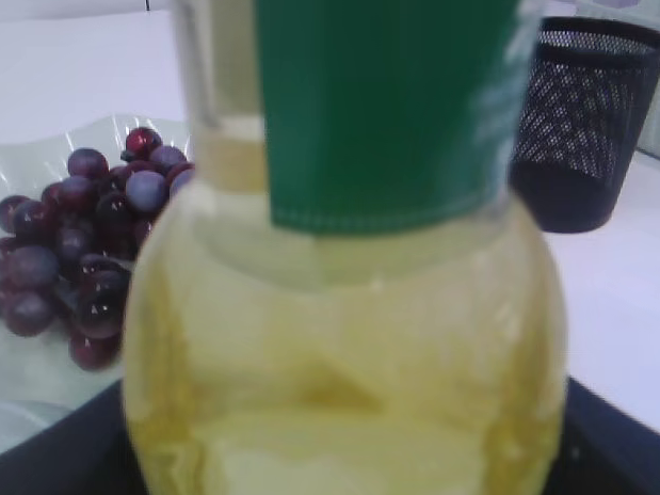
Which one is deeper in the image, point (x=12, y=117) or point (x=108, y=325)?
a. point (x=108, y=325)
b. point (x=12, y=117)
b

Which one is more distant from the lens: point (x=640, y=245) or point (x=73, y=357)?
a. point (x=640, y=245)
b. point (x=73, y=357)
a

Looking at this photo, what's the depth of point (x=524, y=165)?
a. 57 cm
b. 31 cm
c. 105 cm
d. 17 cm
b

how far point (x=108, y=325) from point (x=12, y=117)
a. 18 cm
b. 33 cm
b

Depth ordering question: point (x=601, y=400) in front of point (x=99, y=28) relative to the camera?
a. No
b. Yes
b

Find the real distance, not the image one, between point (x=524, y=165) and point (x=99, y=28).
a. 62 cm
b. 44 cm
a

